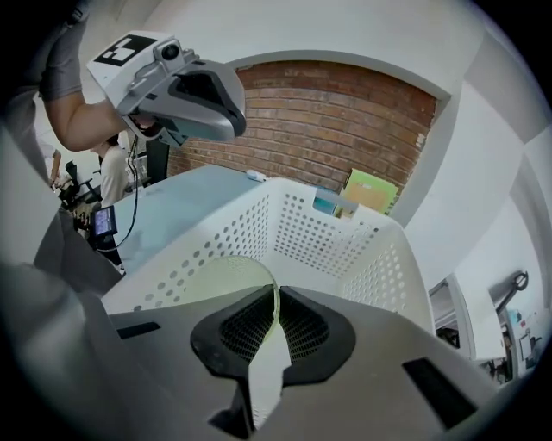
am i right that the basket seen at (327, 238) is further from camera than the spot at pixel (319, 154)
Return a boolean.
False

